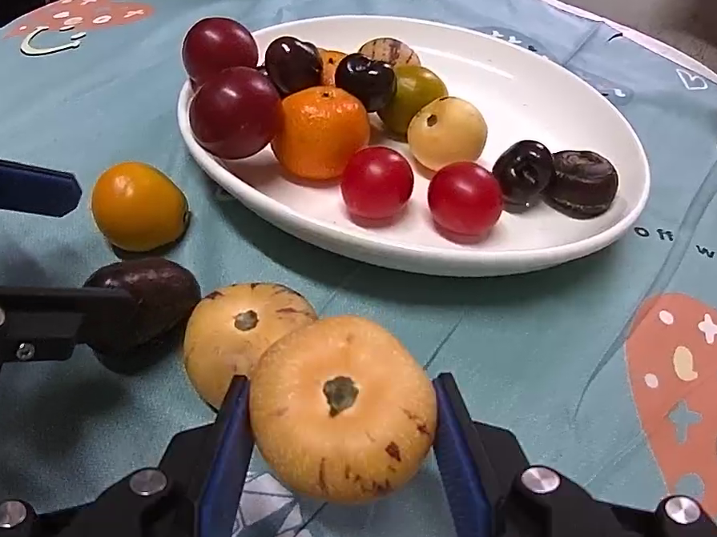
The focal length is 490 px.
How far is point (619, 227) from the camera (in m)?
0.181
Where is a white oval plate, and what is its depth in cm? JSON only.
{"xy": [523, 93], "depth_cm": 30.6}
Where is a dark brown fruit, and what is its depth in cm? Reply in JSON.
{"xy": [586, 182], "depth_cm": 21.3}
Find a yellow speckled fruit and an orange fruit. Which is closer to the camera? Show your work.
Yellow speckled fruit: pixel (341, 399), depth: about 10.3 cm
Orange fruit: pixel (323, 122), depth: about 21.0 cm
Depths: 10.3 < 21.0
Answer: yellow speckled fruit
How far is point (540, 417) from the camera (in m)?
0.161
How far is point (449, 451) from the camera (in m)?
0.094
